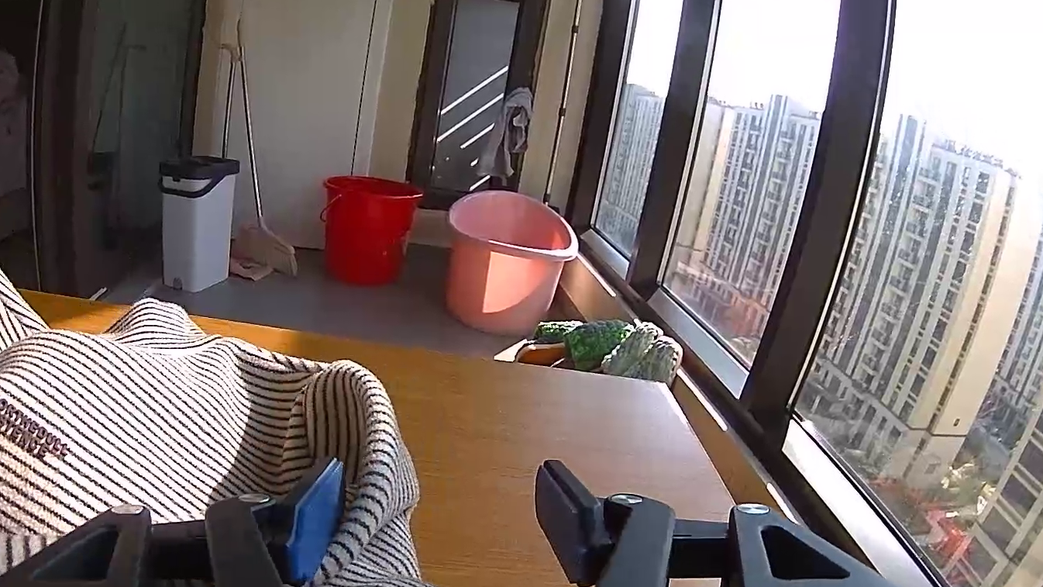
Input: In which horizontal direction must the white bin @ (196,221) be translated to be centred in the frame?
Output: Right
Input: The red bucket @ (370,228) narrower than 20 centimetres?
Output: No
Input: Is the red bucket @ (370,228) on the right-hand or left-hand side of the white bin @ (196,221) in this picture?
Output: Right
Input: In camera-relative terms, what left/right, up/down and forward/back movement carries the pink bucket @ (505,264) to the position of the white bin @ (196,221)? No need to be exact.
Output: 90 centimetres left, then 14 centimetres up, then 5 centimetres back
